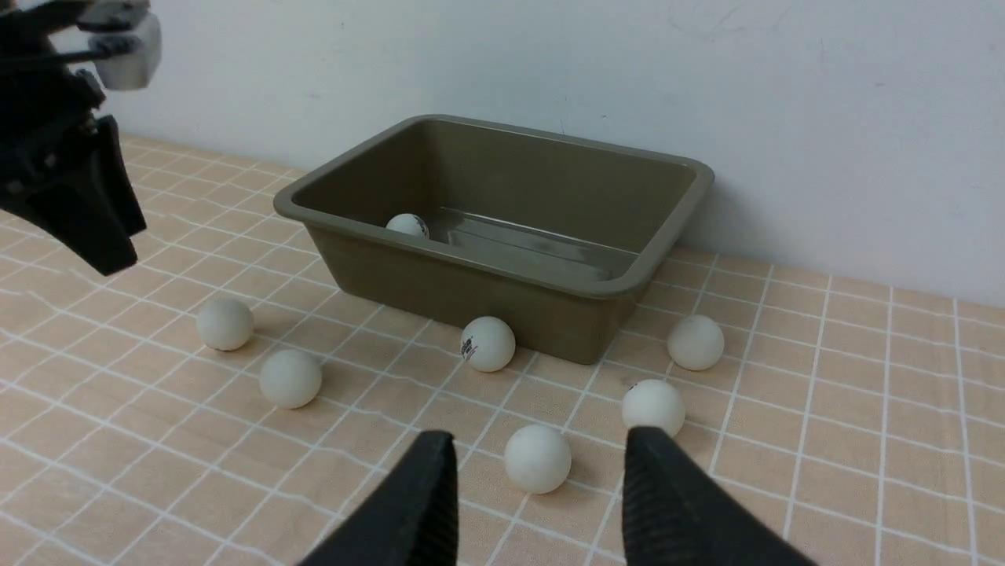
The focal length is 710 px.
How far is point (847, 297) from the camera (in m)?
0.603
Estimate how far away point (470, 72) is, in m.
0.673
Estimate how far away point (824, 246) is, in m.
0.624
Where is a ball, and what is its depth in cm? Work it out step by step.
Pixel: (539, 454)
Opposite edges: (513, 434), (561, 483)
Apparent span = sqrt((561 - 513)^2 + (483 - 434)^2) = 69 px
Real span ≈ 4.0 cm
Distance = focal length * real span / apparent span = 710 * 4.0 / 69 = 41.2 cm
